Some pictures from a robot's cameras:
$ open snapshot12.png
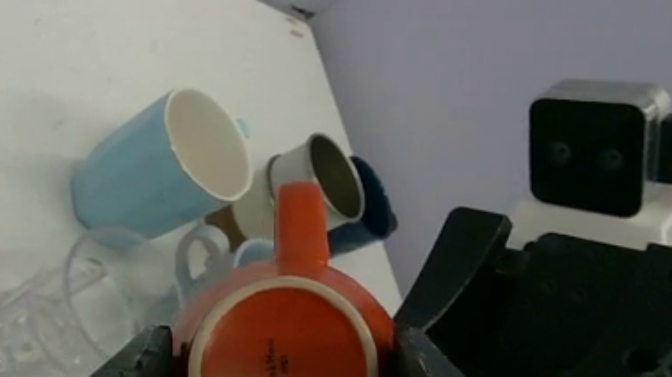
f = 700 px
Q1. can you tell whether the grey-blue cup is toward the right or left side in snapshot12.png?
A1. left

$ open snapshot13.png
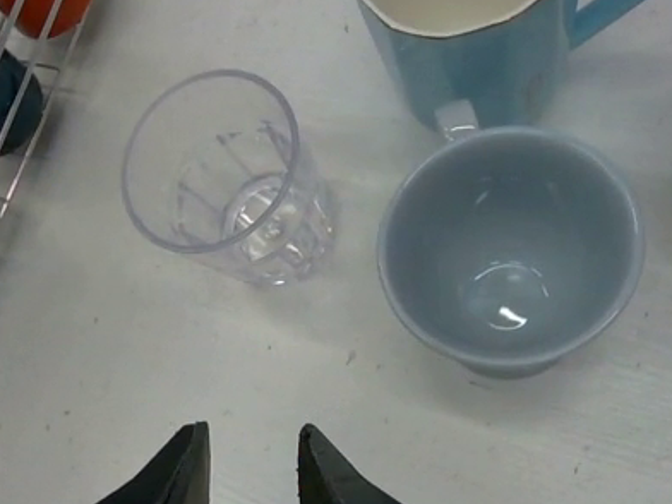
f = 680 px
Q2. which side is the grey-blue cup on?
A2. right

